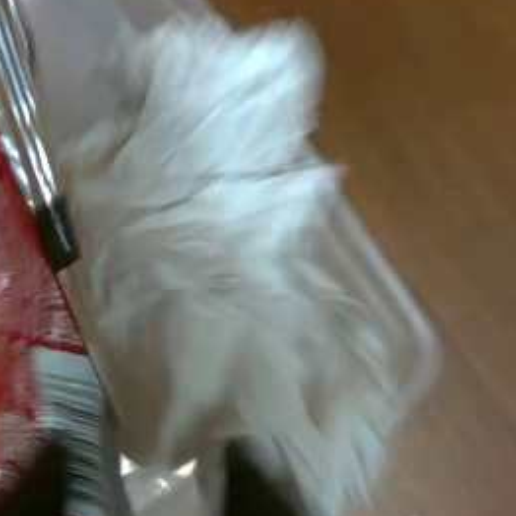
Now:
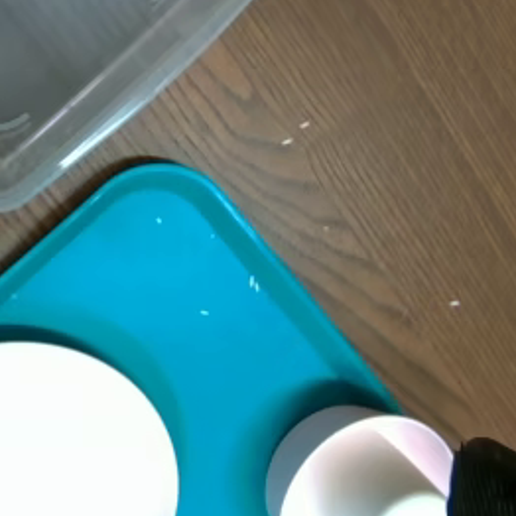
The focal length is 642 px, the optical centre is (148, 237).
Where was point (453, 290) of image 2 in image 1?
out of view
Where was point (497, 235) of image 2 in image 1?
out of view
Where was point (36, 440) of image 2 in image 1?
out of view
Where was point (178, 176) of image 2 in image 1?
out of view
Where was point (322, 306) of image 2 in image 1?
out of view
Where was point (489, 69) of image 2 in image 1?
out of view
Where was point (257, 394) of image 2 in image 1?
out of view
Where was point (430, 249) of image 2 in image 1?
out of view
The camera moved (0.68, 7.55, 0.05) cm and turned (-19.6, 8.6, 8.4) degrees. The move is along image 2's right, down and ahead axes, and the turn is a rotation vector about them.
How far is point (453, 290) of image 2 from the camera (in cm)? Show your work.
Same point in image 1: out of view, so can't triangulate
Estimated depth: about 42.2 cm
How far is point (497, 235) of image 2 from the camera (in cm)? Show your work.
Same point in image 1: out of view, so can't triangulate
Estimated depth: about 42.4 cm
